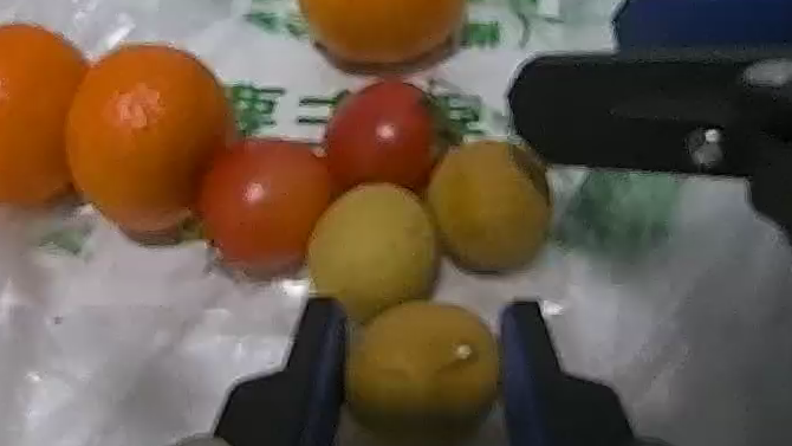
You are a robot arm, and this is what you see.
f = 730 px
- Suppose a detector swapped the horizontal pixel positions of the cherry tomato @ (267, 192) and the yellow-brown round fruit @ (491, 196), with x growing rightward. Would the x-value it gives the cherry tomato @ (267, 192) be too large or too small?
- too large
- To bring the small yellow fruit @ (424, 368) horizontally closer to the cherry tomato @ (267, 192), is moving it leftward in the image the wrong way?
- no
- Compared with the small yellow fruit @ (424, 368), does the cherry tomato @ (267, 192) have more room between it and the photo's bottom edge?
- yes
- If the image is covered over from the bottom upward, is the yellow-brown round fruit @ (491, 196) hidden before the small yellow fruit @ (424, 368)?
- no
